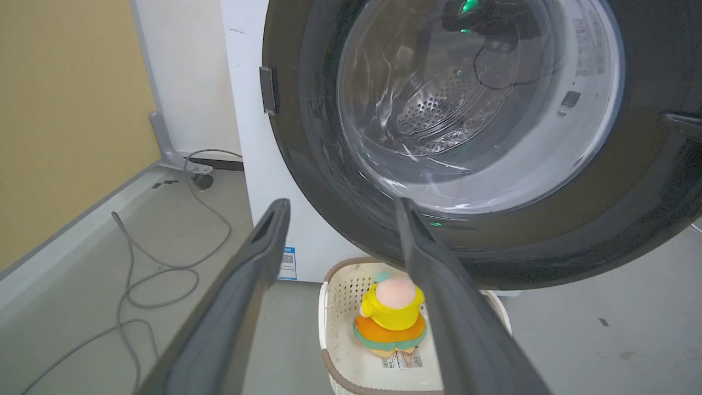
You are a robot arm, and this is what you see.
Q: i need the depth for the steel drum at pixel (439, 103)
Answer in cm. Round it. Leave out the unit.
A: 44
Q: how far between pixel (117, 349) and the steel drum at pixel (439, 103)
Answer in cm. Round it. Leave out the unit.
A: 78
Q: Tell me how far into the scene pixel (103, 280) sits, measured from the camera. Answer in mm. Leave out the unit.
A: 652
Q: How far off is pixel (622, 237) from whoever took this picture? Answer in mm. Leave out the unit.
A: 290
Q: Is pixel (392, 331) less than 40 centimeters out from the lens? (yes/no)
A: No.
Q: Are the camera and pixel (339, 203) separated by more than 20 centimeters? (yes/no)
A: Yes.
